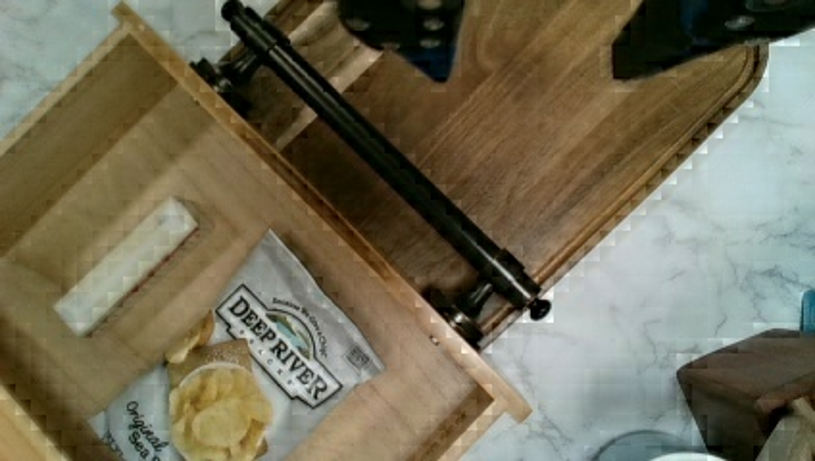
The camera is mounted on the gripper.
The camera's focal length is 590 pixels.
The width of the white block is 2.8cm.
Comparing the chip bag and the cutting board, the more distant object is the cutting board.
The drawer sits 44.8cm from the camera.
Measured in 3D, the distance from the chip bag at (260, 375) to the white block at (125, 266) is 12.3cm.
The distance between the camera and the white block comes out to 41.5cm.
